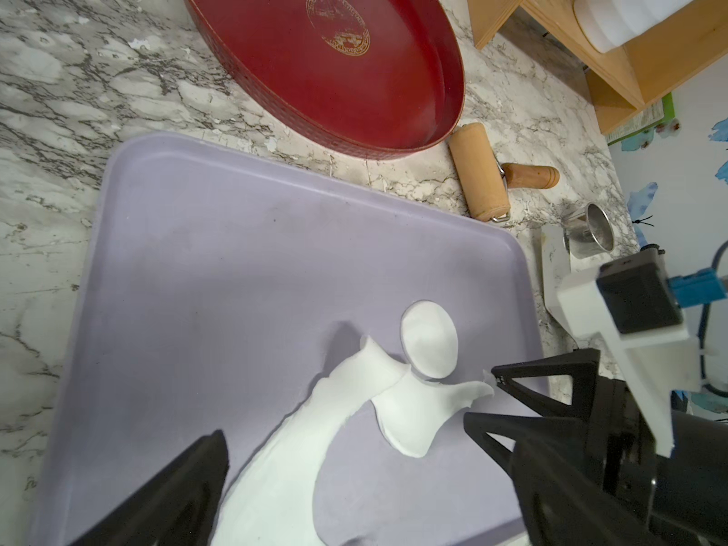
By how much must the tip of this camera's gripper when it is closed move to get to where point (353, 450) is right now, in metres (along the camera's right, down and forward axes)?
(-0.008, 0.064, 0.118)

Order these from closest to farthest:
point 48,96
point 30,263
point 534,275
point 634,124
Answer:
point 30,263, point 48,96, point 534,275, point 634,124

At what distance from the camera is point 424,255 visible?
0.960 feet

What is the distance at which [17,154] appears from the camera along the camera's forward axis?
0.559ft

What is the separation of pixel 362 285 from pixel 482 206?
16.6 centimetres

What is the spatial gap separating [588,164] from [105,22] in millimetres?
672

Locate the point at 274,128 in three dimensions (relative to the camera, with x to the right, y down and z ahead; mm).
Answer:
(-73, -111, 253)

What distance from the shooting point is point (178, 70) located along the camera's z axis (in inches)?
8.91

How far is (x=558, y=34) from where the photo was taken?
43.8 cm

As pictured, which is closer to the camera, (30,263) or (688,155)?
(30,263)

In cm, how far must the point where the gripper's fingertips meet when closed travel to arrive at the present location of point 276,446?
12.1

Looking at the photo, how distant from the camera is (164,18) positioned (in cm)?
23.2

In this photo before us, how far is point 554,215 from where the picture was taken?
0.443 m

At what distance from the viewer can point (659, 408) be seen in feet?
0.455

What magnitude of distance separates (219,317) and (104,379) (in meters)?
0.061

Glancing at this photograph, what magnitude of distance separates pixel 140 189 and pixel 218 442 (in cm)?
15.0

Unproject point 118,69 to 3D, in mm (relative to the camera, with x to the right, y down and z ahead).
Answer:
(-162, -126, 207)

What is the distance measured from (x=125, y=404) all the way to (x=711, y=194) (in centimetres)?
86.0

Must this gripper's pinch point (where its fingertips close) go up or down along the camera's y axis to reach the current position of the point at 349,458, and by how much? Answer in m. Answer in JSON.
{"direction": "down", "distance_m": 0.068}

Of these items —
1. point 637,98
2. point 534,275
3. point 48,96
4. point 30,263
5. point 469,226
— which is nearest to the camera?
point 30,263

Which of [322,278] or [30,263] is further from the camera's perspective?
[322,278]

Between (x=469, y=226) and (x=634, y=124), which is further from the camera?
(x=634, y=124)

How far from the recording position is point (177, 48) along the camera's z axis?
23.0cm

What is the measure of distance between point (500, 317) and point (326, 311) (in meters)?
0.197

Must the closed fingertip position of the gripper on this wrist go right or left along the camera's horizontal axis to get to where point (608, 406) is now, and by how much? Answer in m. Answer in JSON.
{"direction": "right", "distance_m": 0.139}

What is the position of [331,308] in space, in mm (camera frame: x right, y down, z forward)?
(-24, 25, 232)

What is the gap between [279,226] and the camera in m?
0.229
